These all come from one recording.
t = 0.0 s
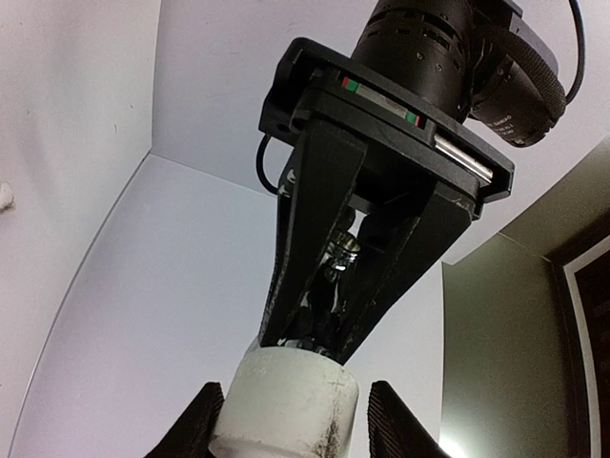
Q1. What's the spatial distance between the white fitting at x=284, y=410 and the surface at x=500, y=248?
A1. 1.452 metres.

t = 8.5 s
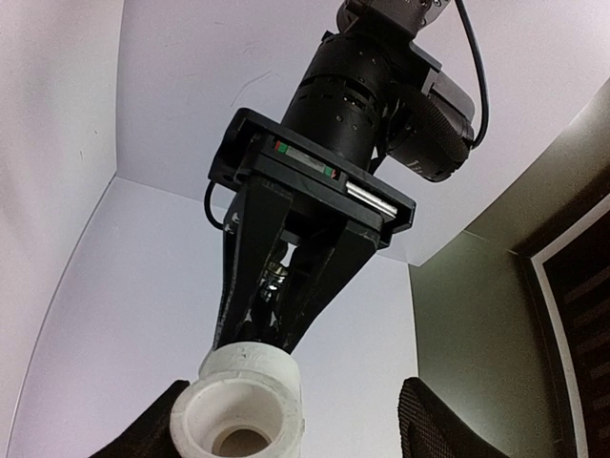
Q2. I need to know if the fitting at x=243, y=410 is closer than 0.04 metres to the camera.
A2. No.

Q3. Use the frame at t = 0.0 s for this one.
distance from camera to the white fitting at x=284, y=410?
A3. 0.071 metres.

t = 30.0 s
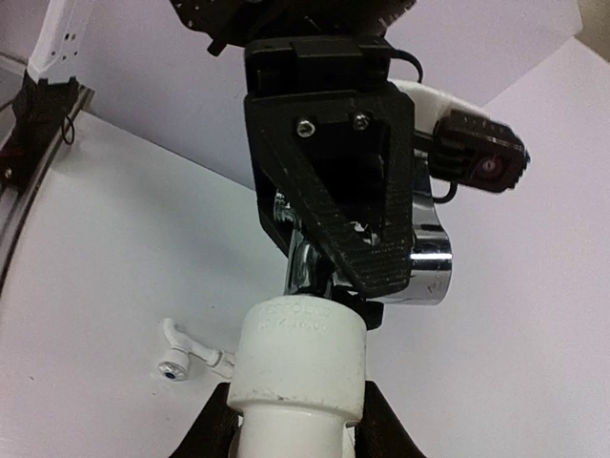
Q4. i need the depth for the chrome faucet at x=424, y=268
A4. 0.099 metres.

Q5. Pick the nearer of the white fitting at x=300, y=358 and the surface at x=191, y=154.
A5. The white fitting at x=300, y=358.

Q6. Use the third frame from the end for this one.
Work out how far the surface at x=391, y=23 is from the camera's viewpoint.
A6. 0.124 metres.

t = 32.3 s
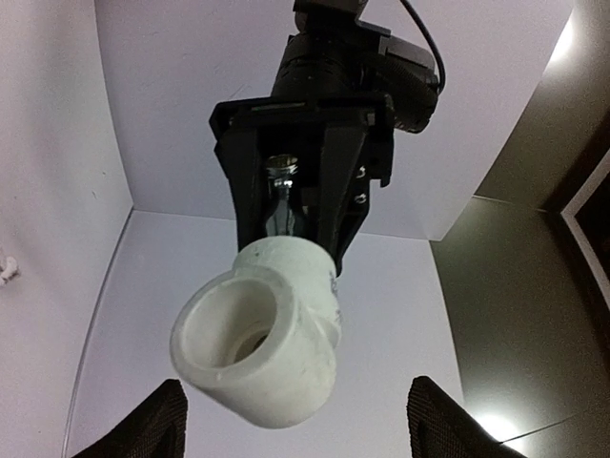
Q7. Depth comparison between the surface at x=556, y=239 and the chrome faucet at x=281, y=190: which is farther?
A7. The surface at x=556, y=239.

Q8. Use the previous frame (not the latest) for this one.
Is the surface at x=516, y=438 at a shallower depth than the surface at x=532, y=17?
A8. Yes.

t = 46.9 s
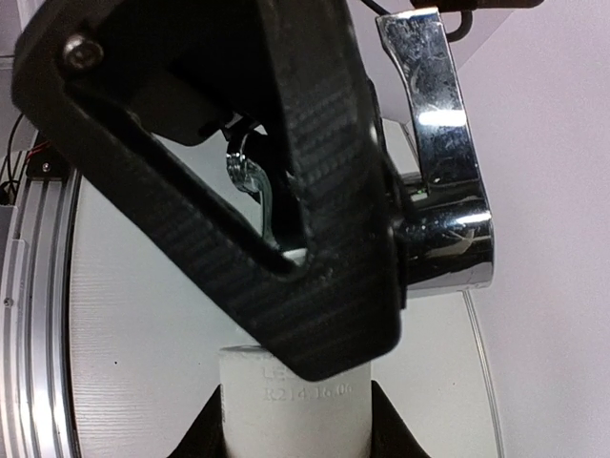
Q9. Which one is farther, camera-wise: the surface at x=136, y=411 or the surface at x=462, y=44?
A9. The surface at x=462, y=44.

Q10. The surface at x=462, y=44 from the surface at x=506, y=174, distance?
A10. 0.323 metres.

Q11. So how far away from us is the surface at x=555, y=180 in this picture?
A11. 0.487 metres.

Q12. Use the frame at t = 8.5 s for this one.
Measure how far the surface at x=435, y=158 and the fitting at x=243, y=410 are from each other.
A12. 0.188 metres.

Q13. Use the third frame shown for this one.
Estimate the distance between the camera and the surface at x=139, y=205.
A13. 0.536 metres.

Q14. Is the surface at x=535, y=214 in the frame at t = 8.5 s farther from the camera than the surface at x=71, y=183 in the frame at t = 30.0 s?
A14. Yes.

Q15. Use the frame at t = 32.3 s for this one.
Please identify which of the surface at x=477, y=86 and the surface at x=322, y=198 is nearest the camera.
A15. The surface at x=322, y=198.

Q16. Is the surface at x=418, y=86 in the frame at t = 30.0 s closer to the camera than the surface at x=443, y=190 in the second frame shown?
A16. Yes.

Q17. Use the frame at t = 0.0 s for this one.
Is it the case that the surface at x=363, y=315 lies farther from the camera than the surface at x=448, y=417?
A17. No.

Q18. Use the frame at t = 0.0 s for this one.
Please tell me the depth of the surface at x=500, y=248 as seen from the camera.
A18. 1.229 metres.

